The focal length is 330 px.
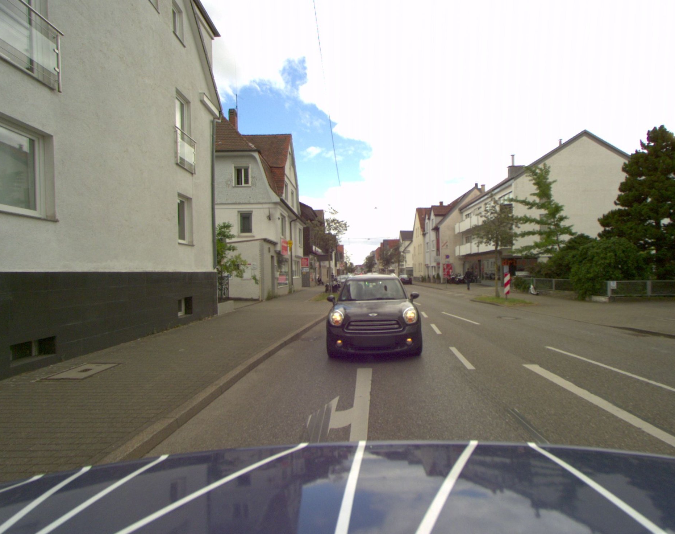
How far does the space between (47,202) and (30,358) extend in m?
2.51

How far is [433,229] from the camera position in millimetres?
43490

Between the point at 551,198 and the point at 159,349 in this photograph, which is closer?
the point at 159,349

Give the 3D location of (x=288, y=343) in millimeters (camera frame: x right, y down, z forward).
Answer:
(-1097, 1804, 7806)

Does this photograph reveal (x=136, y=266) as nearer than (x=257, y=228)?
Yes

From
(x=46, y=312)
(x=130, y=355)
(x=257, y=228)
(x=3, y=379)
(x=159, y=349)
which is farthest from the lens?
(x=257, y=228)

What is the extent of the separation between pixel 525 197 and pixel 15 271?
29888 mm

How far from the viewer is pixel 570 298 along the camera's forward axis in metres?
15.7

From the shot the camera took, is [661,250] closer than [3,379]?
No

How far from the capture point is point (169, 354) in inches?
271

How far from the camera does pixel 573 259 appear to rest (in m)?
15.1

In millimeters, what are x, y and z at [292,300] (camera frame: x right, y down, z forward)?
(-2618, 2036, 20206)

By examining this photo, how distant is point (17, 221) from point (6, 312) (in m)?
1.39

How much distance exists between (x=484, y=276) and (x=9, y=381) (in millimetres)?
38399

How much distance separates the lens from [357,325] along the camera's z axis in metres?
5.81

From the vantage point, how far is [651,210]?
13.4 m

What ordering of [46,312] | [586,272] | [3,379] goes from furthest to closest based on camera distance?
[586,272], [46,312], [3,379]

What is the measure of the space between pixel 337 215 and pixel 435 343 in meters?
14.8

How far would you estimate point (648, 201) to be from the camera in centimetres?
1546

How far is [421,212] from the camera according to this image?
5375cm

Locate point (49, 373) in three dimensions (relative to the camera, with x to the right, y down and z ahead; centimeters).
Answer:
(-453, 170, 557)

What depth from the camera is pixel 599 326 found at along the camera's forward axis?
9.32 metres

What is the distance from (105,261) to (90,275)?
0.49 m
